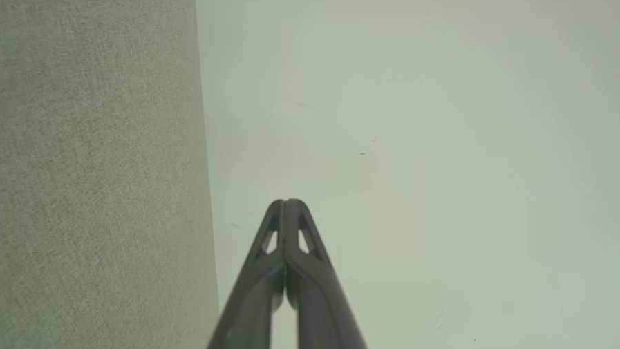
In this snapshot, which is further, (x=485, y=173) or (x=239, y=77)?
(x=485, y=173)

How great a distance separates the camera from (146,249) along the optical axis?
0.714 feet

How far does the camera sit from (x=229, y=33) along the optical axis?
20.17 inches

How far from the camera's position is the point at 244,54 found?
0.528m

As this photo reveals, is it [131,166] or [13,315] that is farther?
[131,166]

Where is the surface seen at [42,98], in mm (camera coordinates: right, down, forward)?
(-104, -30, 121)

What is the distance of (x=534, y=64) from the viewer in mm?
527

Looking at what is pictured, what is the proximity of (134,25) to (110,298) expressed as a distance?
15.5 centimetres

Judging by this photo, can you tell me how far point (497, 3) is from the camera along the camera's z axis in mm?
494

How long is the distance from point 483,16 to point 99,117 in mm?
533

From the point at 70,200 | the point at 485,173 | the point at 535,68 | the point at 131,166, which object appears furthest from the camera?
the point at 485,173

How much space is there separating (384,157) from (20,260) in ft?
1.806

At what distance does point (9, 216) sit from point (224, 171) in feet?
1.684

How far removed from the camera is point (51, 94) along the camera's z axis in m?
0.125

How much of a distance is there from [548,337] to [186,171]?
0.907m

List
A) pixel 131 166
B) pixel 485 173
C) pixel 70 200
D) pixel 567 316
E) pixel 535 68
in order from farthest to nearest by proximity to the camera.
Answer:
pixel 567 316 → pixel 485 173 → pixel 535 68 → pixel 131 166 → pixel 70 200

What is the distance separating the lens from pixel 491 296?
2.439 ft

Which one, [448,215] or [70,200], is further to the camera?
[448,215]

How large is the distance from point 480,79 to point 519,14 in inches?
3.92

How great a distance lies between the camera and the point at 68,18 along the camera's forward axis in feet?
0.425

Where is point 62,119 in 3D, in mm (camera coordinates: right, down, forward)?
(-105, -23, 132)

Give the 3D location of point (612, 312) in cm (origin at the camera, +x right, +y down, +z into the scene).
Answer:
(65.3, 29.8, 75.5)

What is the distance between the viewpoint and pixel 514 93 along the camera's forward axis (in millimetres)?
548
